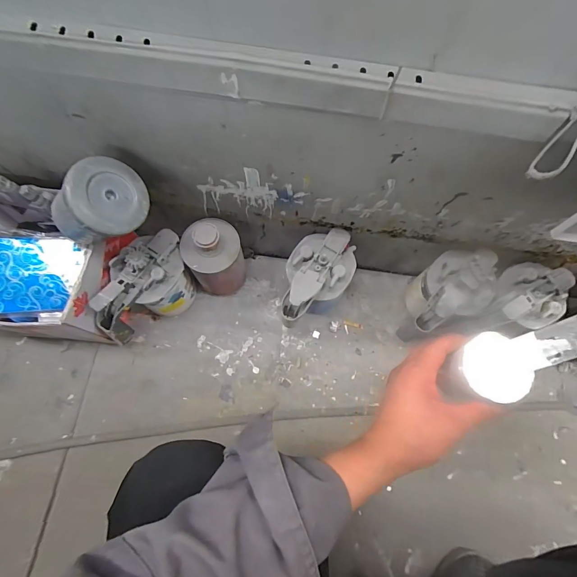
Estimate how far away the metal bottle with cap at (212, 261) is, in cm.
62.5
